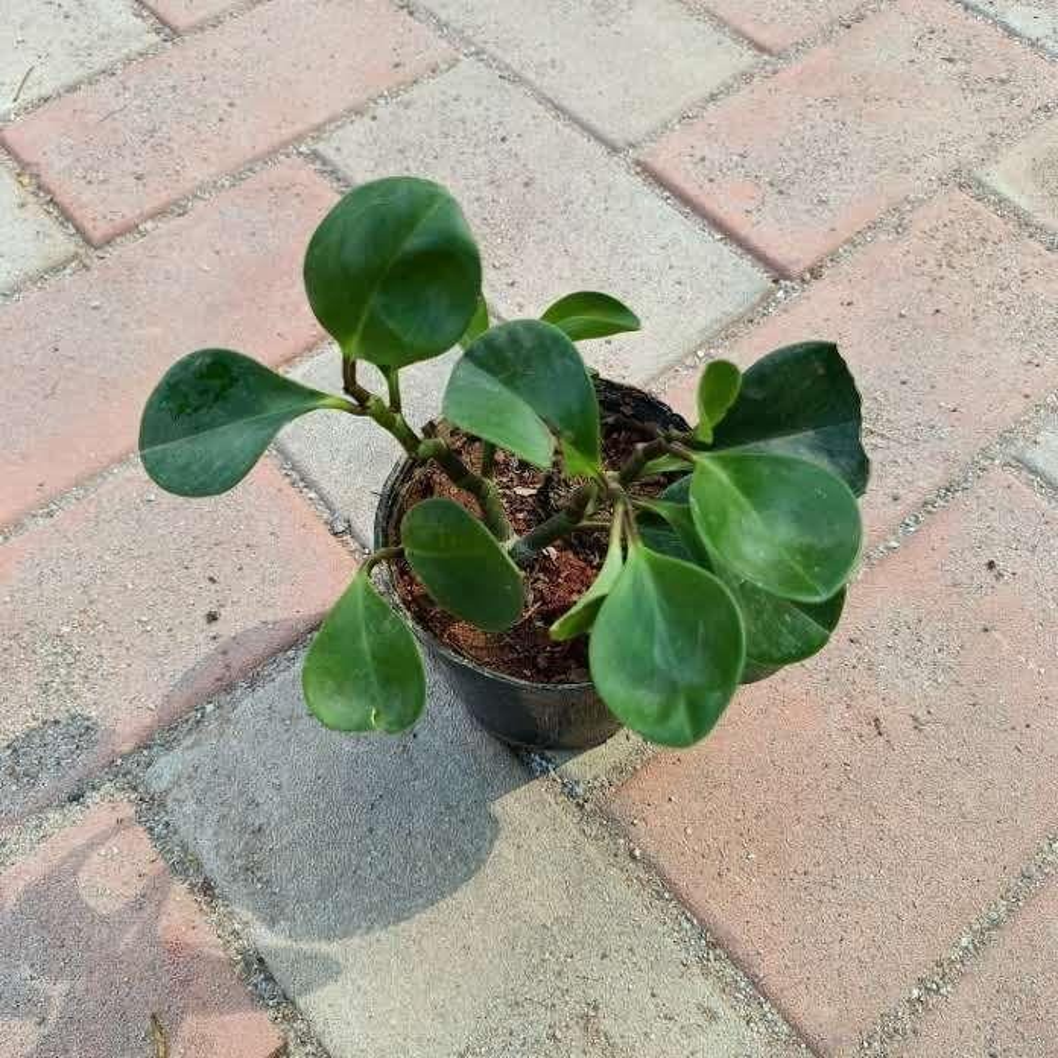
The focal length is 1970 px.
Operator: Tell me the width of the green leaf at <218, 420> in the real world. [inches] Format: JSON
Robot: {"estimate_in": 1.9}
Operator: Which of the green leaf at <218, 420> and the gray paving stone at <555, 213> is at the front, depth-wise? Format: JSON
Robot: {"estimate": "green leaf"}
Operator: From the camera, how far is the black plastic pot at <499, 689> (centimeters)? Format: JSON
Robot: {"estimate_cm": 64.9}
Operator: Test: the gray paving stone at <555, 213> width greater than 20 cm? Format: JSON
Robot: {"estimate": false}
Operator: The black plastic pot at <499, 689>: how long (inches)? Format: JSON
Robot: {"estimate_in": 5.0}
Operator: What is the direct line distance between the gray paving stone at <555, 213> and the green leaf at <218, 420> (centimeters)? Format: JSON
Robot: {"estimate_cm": 33.8}
